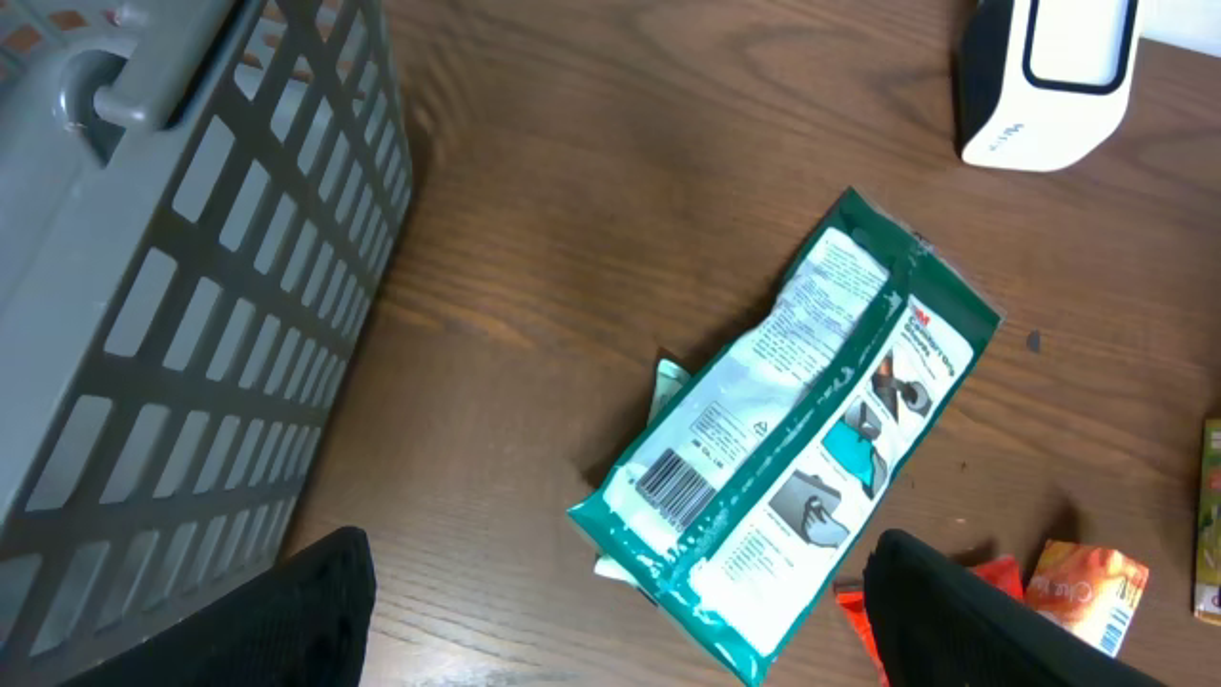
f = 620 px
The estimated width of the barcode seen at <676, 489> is 35 mm.
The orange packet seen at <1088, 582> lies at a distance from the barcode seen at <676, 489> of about 244 mm.
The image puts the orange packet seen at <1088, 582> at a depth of 350 mm.
